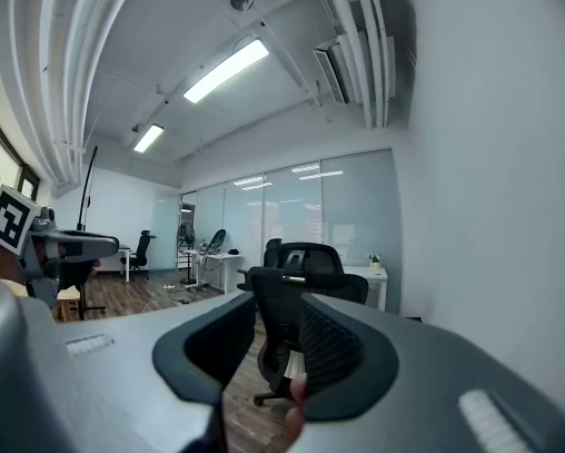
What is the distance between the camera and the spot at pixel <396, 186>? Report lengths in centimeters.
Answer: Maybe 202 cm.
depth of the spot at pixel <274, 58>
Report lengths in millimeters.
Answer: Its depth is about 1643 mm.
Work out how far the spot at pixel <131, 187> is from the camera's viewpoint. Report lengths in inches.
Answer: 138 in from the camera.
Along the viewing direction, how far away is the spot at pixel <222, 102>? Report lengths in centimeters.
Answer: 243 cm.
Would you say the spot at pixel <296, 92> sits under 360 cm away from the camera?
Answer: yes
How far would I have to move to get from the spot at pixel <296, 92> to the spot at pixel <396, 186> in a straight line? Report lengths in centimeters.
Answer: roughly 214 cm
